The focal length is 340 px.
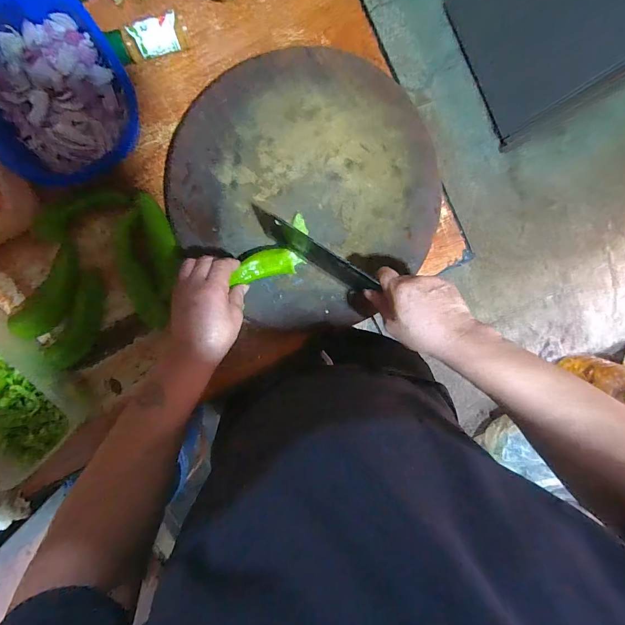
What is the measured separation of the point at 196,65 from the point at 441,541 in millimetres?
576

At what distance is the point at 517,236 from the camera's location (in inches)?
54.96

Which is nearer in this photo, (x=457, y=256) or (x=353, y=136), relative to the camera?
(x=353, y=136)

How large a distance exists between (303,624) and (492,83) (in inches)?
65.22

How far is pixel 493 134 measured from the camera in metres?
1.318

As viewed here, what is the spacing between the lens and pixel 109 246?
1.537 ft

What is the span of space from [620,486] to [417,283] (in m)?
0.238

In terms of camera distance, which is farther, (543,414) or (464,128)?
(464,128)

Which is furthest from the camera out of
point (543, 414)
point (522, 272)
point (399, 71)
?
point (522, 272)

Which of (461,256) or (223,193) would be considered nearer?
(223,193)

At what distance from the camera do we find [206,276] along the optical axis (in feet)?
1.268

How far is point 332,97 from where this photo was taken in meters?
0.446

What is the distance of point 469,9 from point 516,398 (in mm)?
1508

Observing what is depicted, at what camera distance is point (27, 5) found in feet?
1.292

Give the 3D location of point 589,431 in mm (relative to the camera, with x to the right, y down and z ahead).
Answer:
(234, 101, 288)

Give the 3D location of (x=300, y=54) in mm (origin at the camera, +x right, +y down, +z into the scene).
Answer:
(-15, -324, 429)

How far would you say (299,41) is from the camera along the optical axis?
46.9cm

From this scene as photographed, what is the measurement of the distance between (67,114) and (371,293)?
440 mm

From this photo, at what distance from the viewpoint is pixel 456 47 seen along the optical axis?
127.1cm

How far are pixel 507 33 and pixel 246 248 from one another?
4.577ft

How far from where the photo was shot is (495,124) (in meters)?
1.316

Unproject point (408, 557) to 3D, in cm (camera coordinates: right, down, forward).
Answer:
(5.3, 13.6, 18.7)

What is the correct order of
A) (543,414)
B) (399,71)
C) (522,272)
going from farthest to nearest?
(522,272) → (399,71) → (543,414)
